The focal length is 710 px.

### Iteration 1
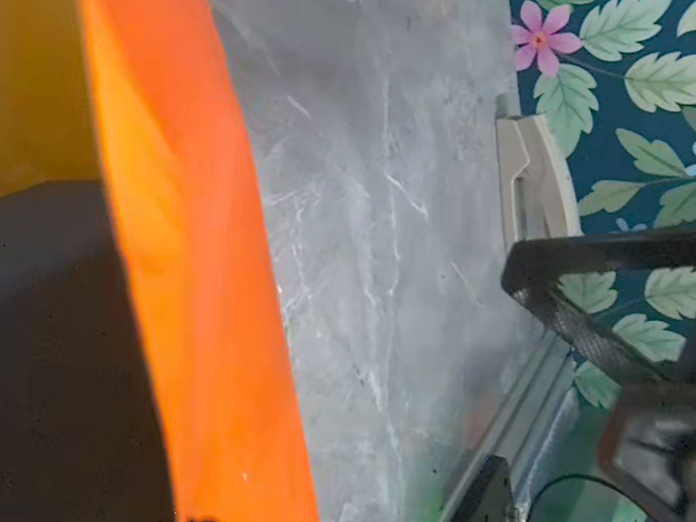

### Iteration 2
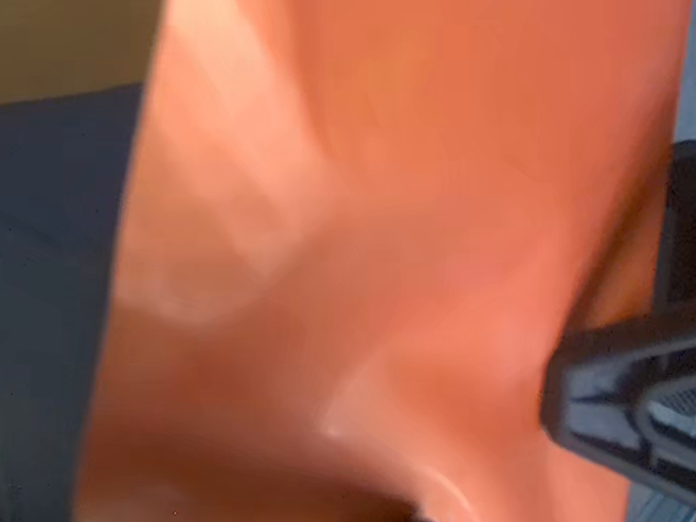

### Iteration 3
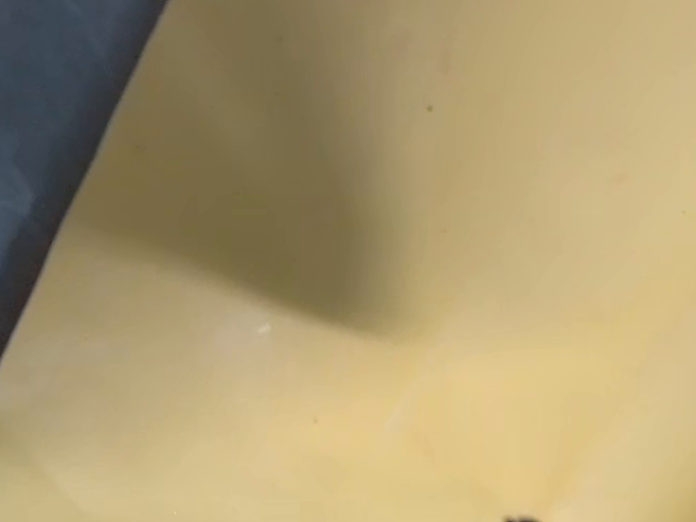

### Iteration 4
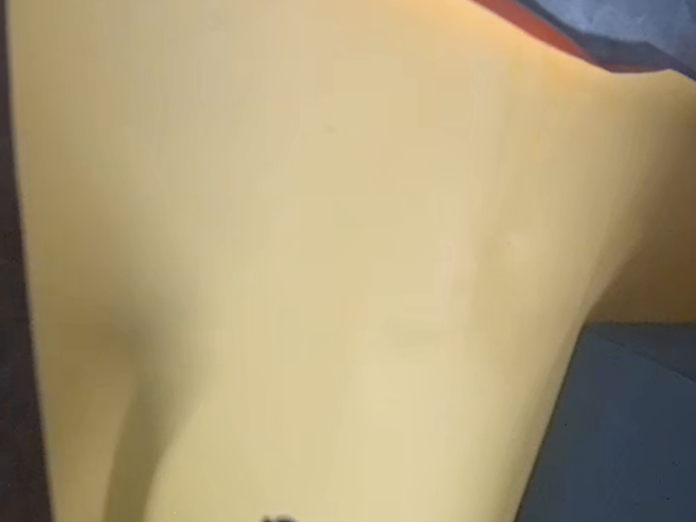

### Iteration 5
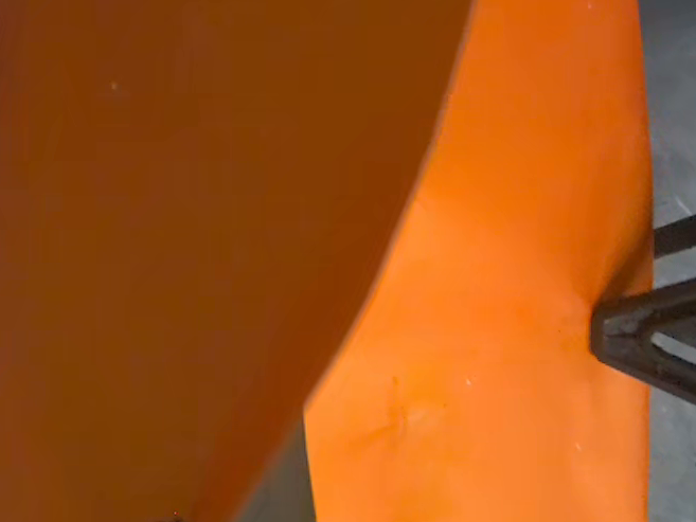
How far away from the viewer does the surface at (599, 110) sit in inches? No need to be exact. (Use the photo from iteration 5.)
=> around 9 inches
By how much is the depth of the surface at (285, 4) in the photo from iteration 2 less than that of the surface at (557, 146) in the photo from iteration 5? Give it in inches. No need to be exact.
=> 7 inches
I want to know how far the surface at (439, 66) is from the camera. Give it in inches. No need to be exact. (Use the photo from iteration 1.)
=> around 18 inches
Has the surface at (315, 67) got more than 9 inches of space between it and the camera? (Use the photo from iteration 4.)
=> no
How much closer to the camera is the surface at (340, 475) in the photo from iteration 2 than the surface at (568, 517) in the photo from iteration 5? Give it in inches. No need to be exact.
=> 7 inches
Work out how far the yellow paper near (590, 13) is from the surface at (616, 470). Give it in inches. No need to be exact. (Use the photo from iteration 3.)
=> around 4 inches
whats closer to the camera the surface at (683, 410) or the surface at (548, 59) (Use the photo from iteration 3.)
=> the surface at (548, 59)
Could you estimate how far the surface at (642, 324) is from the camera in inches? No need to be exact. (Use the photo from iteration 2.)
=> around 5 inches
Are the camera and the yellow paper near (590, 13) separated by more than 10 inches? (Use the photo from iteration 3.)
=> no
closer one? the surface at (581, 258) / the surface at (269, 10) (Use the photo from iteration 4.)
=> the surface at (269, 10)
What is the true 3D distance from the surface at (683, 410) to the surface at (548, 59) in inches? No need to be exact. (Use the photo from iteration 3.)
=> around 4 inches
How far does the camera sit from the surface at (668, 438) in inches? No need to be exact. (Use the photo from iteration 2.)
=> around 6 inches
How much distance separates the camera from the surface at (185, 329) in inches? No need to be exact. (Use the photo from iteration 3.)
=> around 4 inches
